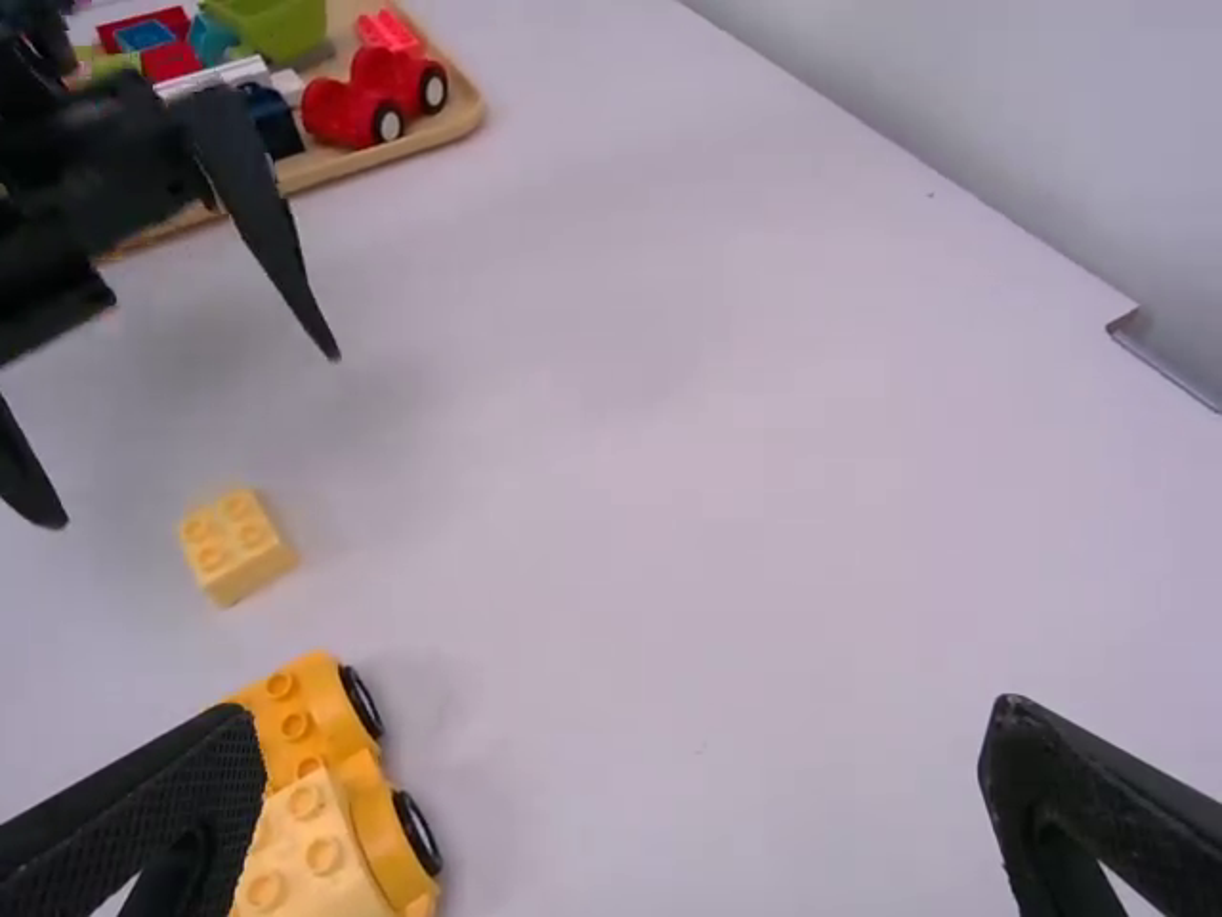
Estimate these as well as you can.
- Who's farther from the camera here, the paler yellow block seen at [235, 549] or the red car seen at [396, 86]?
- the red car
